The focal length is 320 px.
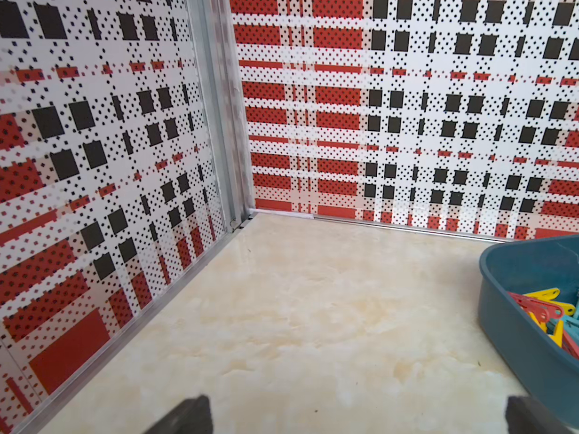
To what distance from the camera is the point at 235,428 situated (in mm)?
230

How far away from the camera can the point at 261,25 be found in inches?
18.12

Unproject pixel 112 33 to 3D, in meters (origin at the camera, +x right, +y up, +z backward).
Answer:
(-0.164, 0.165, -0.357)

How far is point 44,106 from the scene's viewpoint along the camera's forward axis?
30.8 centimetres

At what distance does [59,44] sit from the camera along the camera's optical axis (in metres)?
0.315

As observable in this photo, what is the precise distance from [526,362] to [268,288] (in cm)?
25.6

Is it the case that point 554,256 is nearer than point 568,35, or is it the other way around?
point 554,256

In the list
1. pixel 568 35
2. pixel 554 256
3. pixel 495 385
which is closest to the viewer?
pixel 495 385

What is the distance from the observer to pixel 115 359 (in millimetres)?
298

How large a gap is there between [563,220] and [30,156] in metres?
0.630

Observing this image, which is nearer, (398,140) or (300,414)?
(300,414)

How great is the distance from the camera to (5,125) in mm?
287

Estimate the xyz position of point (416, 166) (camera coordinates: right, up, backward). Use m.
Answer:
(0.197, 0.073, -0.462)

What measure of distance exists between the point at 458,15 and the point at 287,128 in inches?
10.71

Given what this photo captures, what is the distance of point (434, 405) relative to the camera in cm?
22.0

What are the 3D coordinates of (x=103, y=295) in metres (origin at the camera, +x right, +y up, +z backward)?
(-0.186, -0.078, -0.372)

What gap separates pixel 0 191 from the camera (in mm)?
287

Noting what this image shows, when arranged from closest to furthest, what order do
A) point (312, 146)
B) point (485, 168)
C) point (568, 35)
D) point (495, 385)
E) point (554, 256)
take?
point (495, 385), point (554, 256), point (568, 35), point (485, 168), point (312, 146)

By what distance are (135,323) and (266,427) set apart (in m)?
0.231

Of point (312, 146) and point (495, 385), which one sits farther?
point (312, 146)

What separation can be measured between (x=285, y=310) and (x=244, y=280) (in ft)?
0.232

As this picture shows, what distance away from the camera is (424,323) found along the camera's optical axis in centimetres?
29.3

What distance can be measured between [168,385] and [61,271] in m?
0.145
